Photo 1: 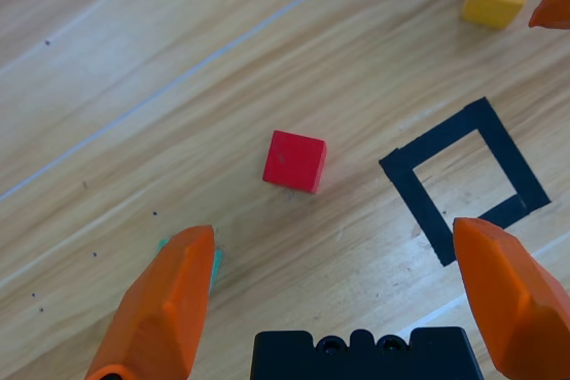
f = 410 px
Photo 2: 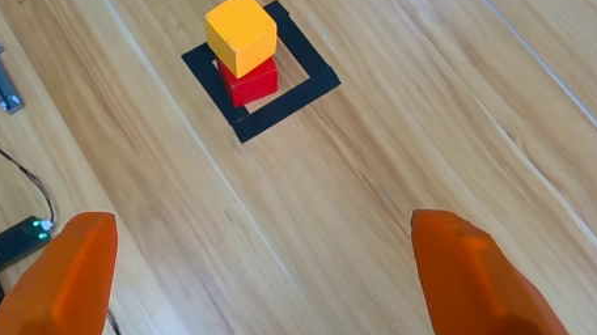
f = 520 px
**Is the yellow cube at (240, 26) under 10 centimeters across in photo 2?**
yes

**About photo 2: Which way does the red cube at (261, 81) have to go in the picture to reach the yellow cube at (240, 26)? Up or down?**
up

